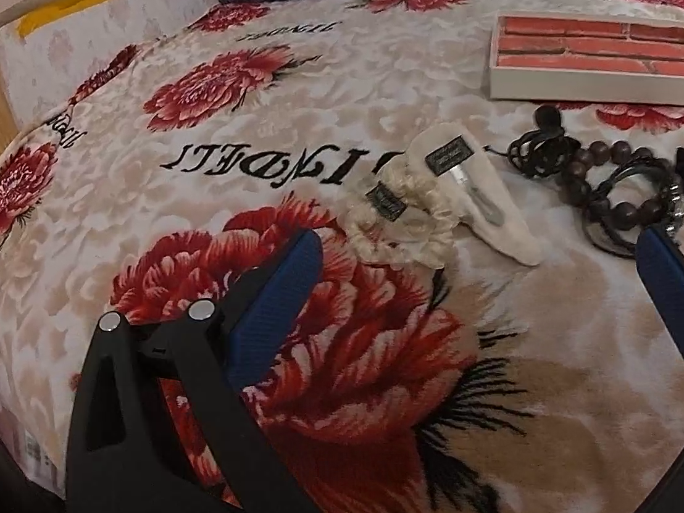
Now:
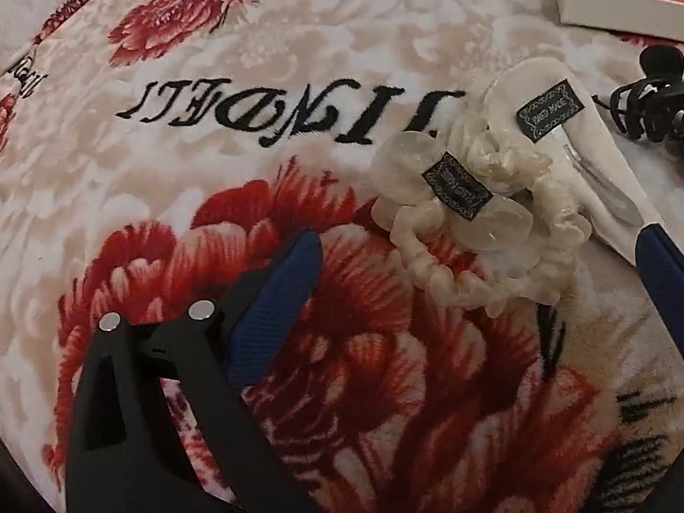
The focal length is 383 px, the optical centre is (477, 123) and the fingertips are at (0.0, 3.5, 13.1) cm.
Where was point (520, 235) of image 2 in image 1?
[426, 232]
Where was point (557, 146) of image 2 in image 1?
[452, 178]
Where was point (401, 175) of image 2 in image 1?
[356, 198]
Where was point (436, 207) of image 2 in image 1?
[371, 211]
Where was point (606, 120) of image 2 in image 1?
[497, 162]
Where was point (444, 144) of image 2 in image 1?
[379, 176]
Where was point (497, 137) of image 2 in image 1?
[410, 171]
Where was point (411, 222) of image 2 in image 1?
[354, 218]
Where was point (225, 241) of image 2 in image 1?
[245, 238]
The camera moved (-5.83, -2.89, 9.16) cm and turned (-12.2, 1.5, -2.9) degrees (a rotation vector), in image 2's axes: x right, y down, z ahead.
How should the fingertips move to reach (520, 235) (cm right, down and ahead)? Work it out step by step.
Match in image 1: (426, 232)
Lens distortion: small
Corrected for the turn = (426, 232) rotated by (12.2, -1.5, 2.9) degrees = (414, 145)
Parallax in x = 414 − 520 = -106 px
Pixels from centre = 414 − 477 = -63 px
Depth = (focal length × move right − pixels from centre × move ahead) / parallax = (383 × (-5.83) − (-63) × 9.16) / (-106) = (-2232.89 − (-577.08)) / (-106) = -1655.81 / (-106) = 15.6 cm
Right of the camera = (x − centre x) × depth / focal length = (520 − 477) × 15.6 / 383 = 1.8 cm
Down from the camera = (y − centre y) × depth / focal length = (235 − 123) × 15.6 / 383 = 4.6 cm
From the fingertips = (right, down, depth) − fingertips = (1.8, 4.6, 15.6) − (0.0, 3.5, 13.1) = (1.8, 1.1, 2.5) cm
Is that point where the fingertips would close? no
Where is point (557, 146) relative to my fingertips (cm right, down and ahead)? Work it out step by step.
Match in image 1: (452, 178)
Lens distortion: small
Corrected for the turn = (452, 178) rotated by (12.2, -1.5, 2.9) degrees = (441, 95)
Parallax in x = 441 − 557 = -116 px
Pixels from centre = 441 − 477 = -36 px
Depth = (focal length × move right − pixels from centre × move ahead) / parallax = (383 × (-5.83) − (-36) × 9.16) / (-116) = (-2232.89 − (-329.76)) / (-116) = -1903.13 / (-116) = 16.4 cm
Right of the camera = (x − centre x) × depth / focal length = (557 − 477) × 16.4 / 383 = 3.4 cm
Down from the camera = (y − centre y) × depth / focal length = (146 − 123) × 16.4 / 383 = 1.0 cm
From the fingertips = (right, down, depth) − fingertips = (3.4, 1.0, 16.4) − (0.0, 3.5, 13.1) = (3.4, -2.5, 3.3) cm
Is that point where the fingertips would close? no
